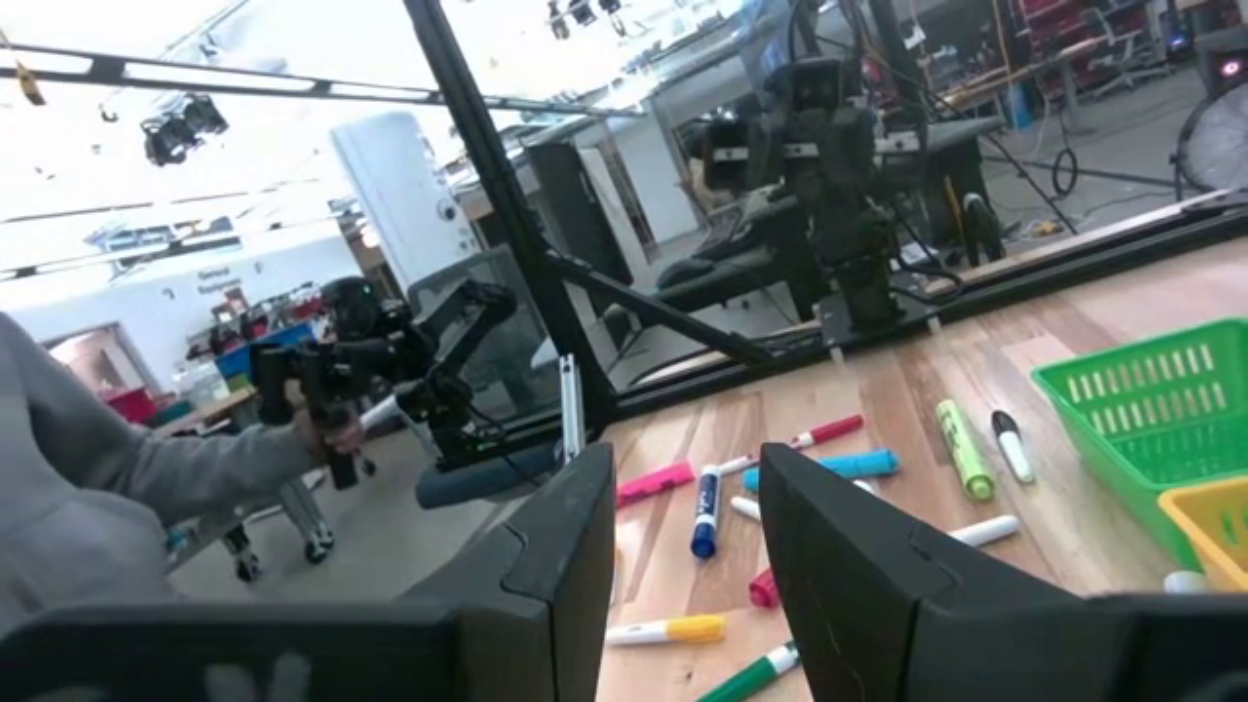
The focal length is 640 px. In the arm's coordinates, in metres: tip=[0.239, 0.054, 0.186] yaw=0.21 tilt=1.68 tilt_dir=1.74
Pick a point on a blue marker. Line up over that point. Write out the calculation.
Blue marker: pixel (708, 484)
Spot straight below the gripper: below the image
Gap right in the image ≈ -0.009 m
Gap up in the image ≈ 0.391 m
Image right, in the arm's axes = (cos(yaw), sin(yaw)) = (cos(0.21), sin(0.21)) = (0.978, 0.208)
Image up, in the arm's axes = (-sin(yaw), cos(yaw)) = (-0.208, 0.978)
Move = gap right * image right + gap up * image up = -0.009 * (0.978, 0.208) + 0.391 * (-0.208, 0.978) = (-0.090, 0.381) m
Goal = tip + move = (0.239, 0.054) + (-0.090, 0.381) = (0.149, 0.435) m
Distance to move = sqrt((-0.090)^2 + 0.381^2) = 0.391 m
Lined up before moving (within 0.02 m)? 0.391 >= 0.02, so no
